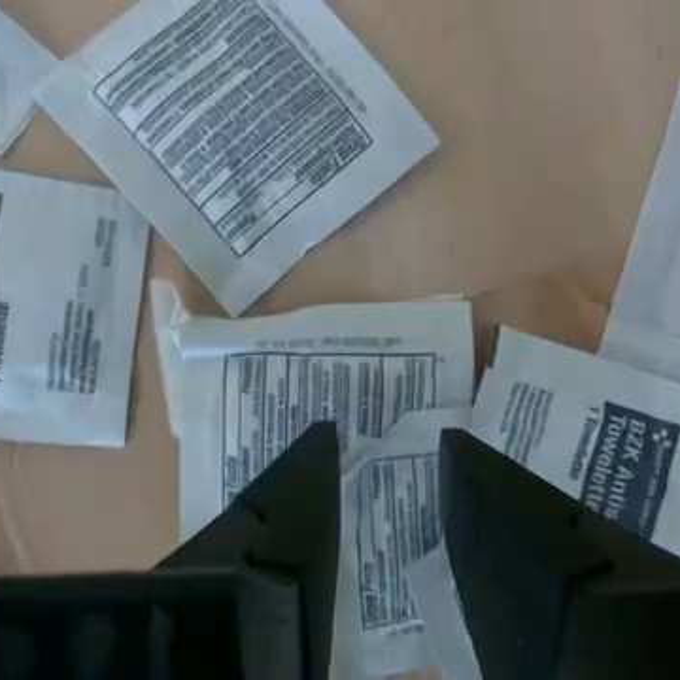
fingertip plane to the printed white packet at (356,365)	16 mm
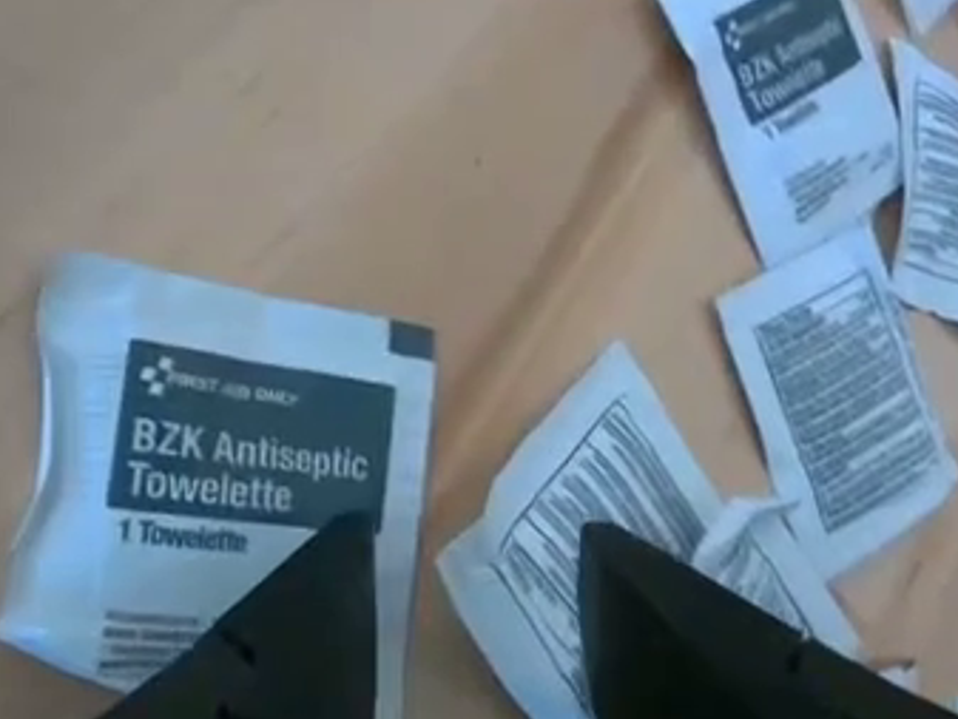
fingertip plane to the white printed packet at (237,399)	14 mm
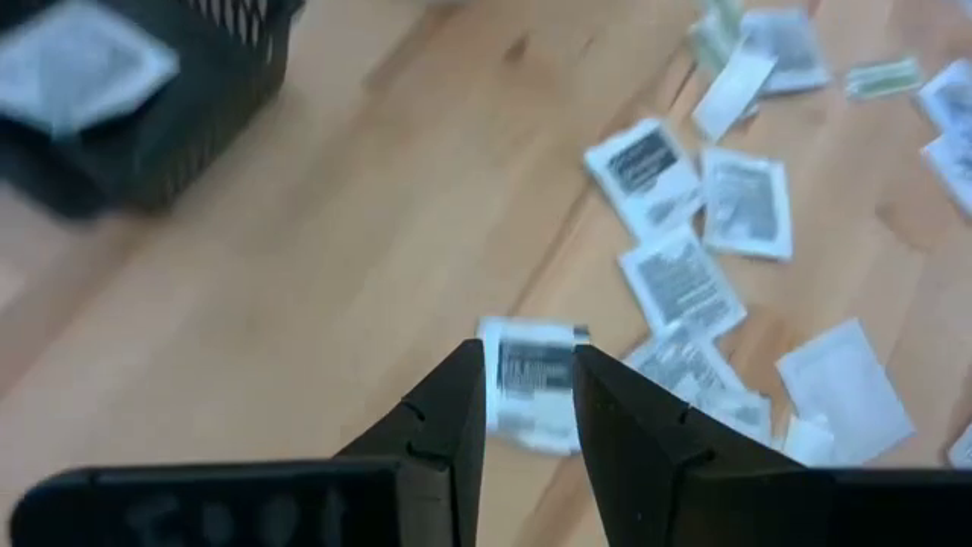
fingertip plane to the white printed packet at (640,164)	159 mm
